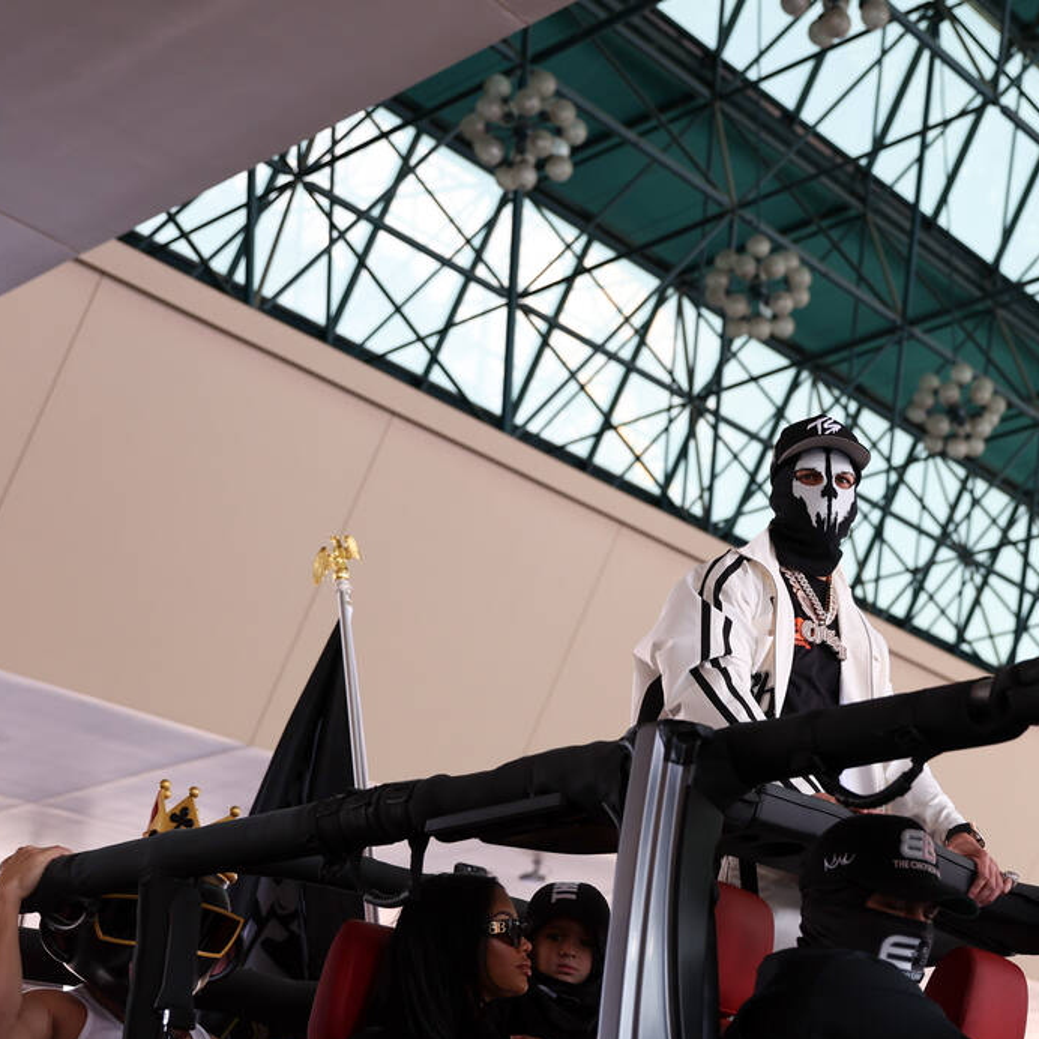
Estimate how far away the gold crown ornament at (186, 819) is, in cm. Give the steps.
Endpoints: (144, 831), (237, 876)
Real size ≈ 23.6 cm
Size in pixels = sqrt((237 - 144)^2 + (876 - 831)^2) = 103 px
Focal length ≈ 1750 px
Distance = focal length * real size / size in pixels = 1750 * 23.6 / 103 = 401.0 cm
